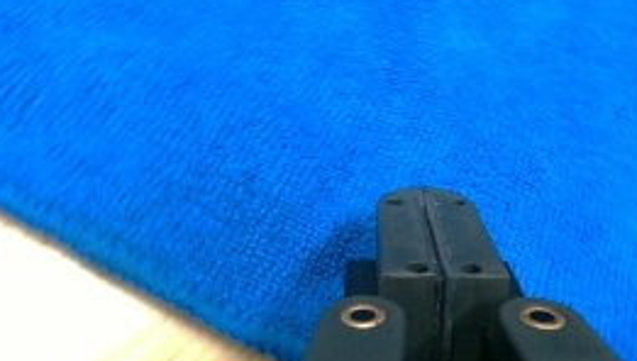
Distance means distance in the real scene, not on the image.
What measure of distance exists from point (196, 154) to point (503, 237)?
0.088 metres

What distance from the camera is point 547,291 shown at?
0.142 m

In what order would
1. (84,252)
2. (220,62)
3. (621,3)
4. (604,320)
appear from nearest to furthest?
1. (84,252)
2. (604,320)
3. (220,62)
4. (621,3)

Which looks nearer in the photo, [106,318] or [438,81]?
[106,318]

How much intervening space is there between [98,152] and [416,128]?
0.293 feet

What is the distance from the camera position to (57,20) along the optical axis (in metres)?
0.151

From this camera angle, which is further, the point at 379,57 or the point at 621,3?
the point at 621,3

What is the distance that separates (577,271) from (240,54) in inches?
4.72

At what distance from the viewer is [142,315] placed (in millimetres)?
114

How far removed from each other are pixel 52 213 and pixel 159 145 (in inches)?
1.17

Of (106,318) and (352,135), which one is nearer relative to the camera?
(106,318)

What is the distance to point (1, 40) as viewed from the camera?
0.141 meters

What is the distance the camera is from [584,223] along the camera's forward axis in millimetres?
158

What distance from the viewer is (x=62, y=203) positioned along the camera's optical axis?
117mm

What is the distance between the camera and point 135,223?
4.73 inches

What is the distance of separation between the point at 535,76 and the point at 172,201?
0.424ft

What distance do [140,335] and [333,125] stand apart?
0.077m

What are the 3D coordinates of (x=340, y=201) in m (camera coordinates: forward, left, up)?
(0.139, -0.006, -0.006)

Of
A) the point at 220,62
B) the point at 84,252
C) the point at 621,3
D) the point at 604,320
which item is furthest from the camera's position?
the point at 621,3

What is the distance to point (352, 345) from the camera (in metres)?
0.065

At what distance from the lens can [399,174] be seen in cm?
15.4

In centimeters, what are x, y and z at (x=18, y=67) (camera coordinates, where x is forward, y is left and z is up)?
(13.7, 7.3, 2.7)

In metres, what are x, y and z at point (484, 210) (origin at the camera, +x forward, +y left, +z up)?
(0.154, -0.050, -0.009)
